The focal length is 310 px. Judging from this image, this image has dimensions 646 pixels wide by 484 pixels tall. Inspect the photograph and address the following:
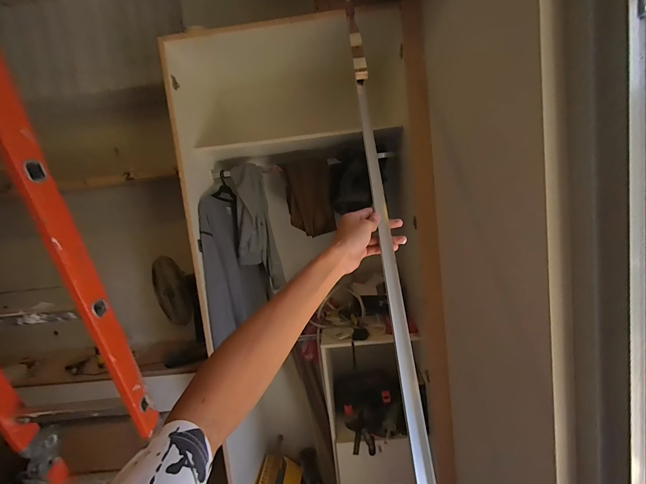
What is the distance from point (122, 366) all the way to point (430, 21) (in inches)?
53.69

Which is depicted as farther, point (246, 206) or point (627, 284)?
point (246, 206)

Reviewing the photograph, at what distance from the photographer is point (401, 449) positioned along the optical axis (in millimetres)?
1458

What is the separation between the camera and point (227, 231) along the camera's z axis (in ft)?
4.978

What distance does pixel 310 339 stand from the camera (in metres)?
1.654

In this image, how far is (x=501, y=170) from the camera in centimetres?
85.0

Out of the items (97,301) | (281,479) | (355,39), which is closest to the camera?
(97,301)

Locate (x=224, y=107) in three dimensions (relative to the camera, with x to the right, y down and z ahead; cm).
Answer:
(-52.5, -71.1, 164.0)

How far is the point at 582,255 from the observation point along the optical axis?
0.537m

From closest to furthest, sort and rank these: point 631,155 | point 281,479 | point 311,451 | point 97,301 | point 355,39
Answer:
point 631,155 → point 97,301 → point 355,39 → point 281,479 → point 311,451

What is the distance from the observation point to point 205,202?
4.545ft

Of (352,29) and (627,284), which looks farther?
(352,29)

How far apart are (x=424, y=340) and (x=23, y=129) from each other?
4.646 feet

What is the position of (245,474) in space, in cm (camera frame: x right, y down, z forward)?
(-48.7, 145.0, 192.8)

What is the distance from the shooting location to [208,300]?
1.381m

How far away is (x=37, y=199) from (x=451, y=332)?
1.263 meters

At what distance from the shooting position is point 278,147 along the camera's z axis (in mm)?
1650

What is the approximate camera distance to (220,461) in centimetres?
142.8

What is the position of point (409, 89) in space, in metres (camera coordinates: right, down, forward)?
(0.343, -0.605, 1.228)

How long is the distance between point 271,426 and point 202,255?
136.2cm

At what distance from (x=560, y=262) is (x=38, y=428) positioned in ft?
4.215

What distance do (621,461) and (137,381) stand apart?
0.965 m

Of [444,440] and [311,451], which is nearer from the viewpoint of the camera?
[444,440]
